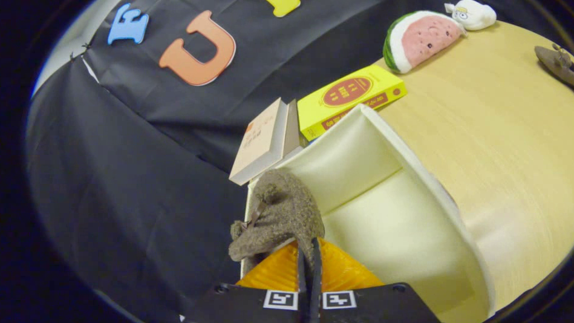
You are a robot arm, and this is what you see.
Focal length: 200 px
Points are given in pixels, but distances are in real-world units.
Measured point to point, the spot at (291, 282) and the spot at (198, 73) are 0.858 m apart.
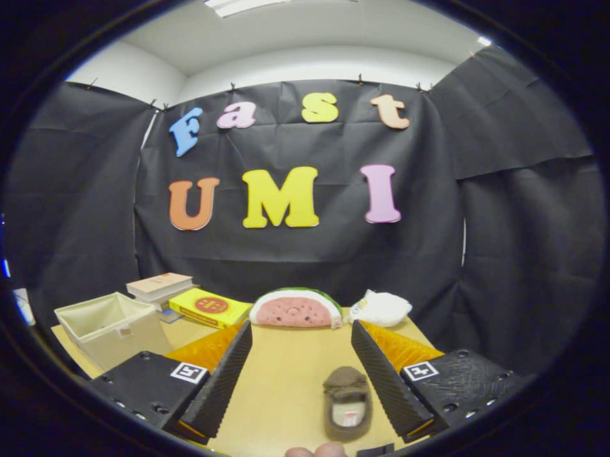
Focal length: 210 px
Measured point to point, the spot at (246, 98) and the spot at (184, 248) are 1.072 m apart.
